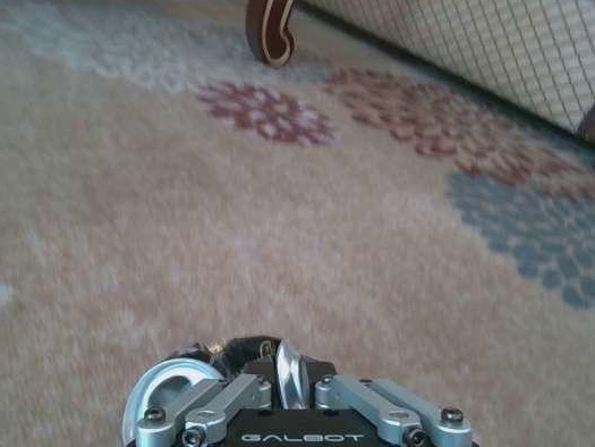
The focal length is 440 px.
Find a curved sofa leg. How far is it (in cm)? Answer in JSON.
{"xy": [272, 27], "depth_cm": 78.0}
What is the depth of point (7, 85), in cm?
50.1
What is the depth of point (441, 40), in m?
1.009
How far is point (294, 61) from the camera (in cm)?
88.1
